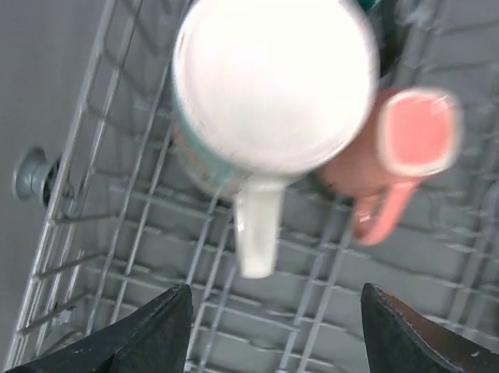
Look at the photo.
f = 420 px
> Hit the dish rack near 85,256 sideways toward the nearest side edge of the frame. Which way is that, left or right?
Left.
> If the camera pans right, will the salmon mug near 412,133 drift toward the middle of the frame?
Yes.
> Splitting the picture with one vertical line so the pale mug near 273,74 and the salmon mug near 412,133 land on different sides, which side gets the salmon mug near 412,133: right or left?
Right.
> Would the dish rack near 85,256 be cut away before the middle if you cropped the photo bit by bit from its left side?
Yes.
